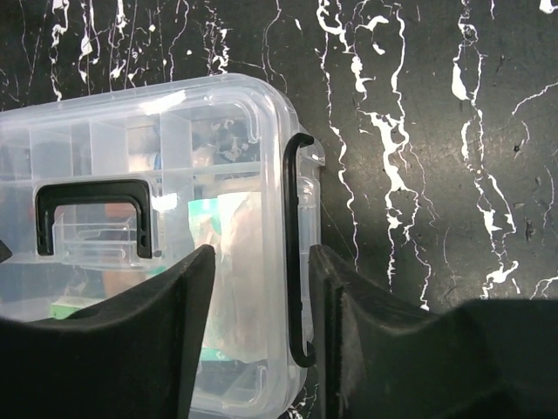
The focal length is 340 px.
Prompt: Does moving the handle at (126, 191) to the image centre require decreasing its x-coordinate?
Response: no

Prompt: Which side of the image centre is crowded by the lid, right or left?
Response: left

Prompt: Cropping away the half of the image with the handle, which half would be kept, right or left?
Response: right

